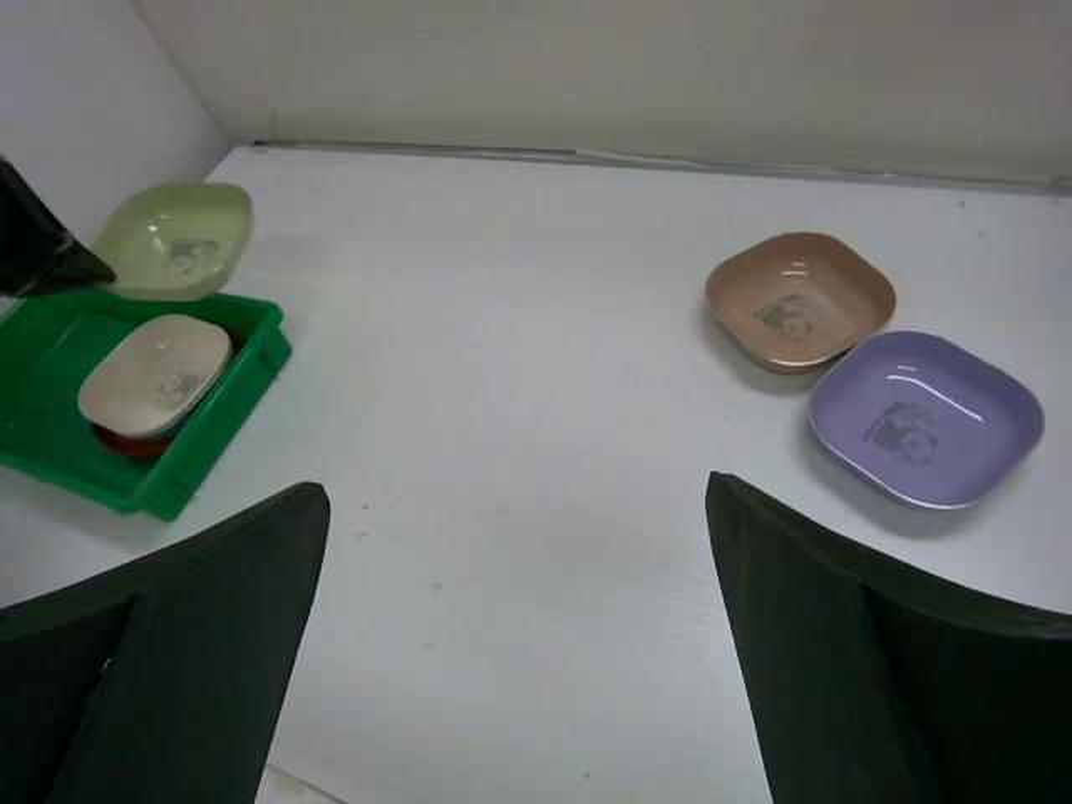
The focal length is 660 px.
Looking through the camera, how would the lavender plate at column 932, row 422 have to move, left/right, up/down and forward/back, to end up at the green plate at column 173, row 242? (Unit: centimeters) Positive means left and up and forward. [+68.9, +18.2, +14.7]
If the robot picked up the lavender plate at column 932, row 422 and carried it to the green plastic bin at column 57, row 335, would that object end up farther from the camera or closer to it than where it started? farther
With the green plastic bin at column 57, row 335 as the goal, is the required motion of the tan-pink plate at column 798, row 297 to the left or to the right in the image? left
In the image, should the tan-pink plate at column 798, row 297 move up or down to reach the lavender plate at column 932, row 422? down
